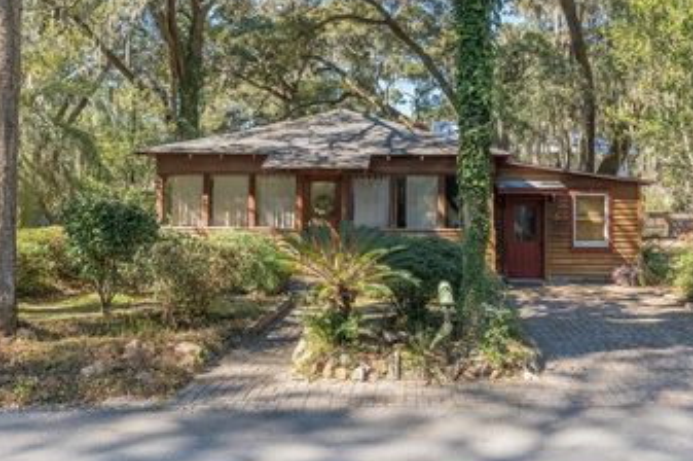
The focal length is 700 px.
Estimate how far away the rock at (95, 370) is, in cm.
723.8
